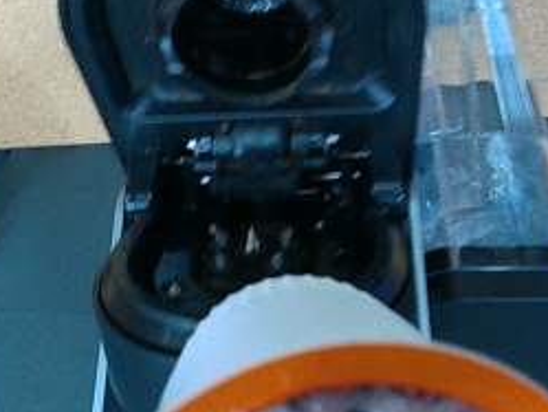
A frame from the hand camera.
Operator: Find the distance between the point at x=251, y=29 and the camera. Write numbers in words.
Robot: twenty-six centimetres
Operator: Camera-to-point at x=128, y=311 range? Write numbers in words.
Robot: twenty centimetres
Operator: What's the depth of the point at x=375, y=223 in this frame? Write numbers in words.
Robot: twenty-four centimetres
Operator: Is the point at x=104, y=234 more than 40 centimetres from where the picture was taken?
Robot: yes
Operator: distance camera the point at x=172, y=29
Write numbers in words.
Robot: twenty-two centimetres
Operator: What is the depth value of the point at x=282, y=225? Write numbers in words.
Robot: twenty-four centimetres
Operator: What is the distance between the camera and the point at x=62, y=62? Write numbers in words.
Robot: fifty-nine centimetres
